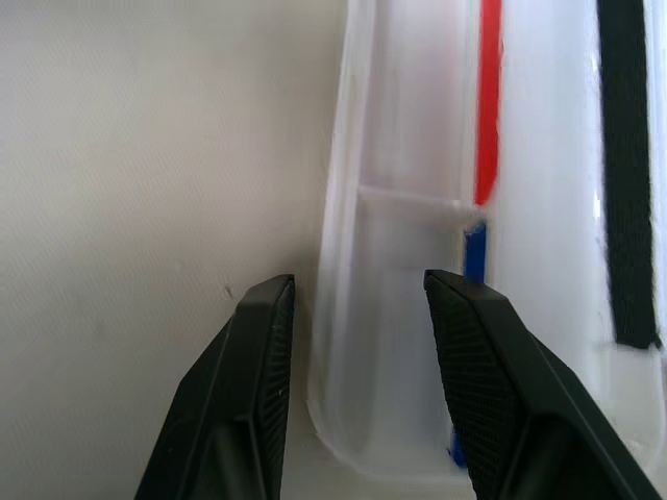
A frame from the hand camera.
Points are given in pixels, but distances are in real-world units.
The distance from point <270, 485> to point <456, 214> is 80 millimeters.
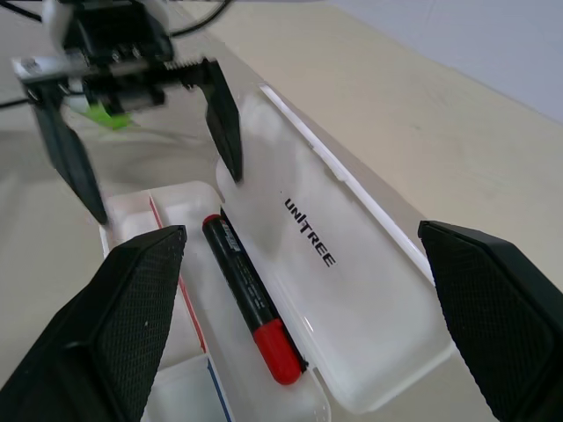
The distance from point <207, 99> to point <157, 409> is 176 millimeters.
